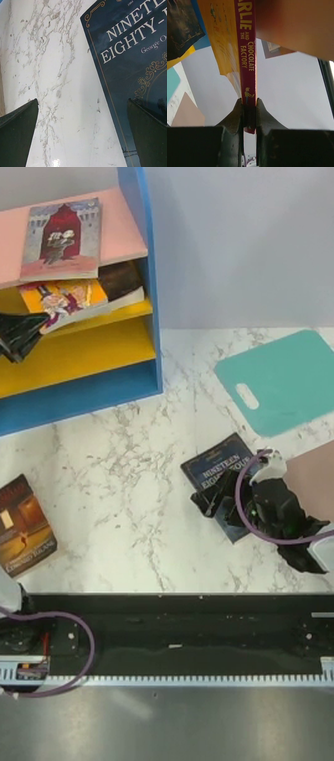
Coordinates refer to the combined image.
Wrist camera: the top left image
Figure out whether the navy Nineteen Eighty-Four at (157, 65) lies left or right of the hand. right
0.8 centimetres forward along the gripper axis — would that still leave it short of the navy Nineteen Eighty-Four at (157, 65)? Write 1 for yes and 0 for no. 1
